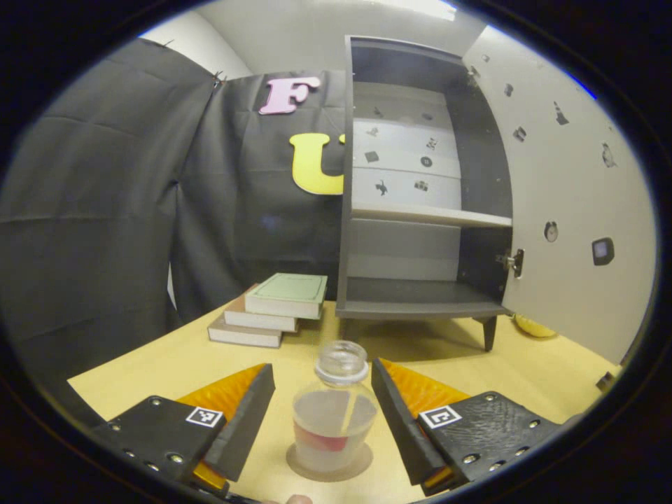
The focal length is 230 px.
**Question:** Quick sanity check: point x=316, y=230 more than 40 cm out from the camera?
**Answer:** yep

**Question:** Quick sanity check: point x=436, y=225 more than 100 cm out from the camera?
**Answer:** nope

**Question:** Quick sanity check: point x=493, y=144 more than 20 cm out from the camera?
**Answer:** yep

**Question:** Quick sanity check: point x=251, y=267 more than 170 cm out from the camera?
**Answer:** nope

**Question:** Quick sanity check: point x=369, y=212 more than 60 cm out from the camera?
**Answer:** nope

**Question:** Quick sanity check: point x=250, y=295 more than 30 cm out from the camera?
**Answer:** yep

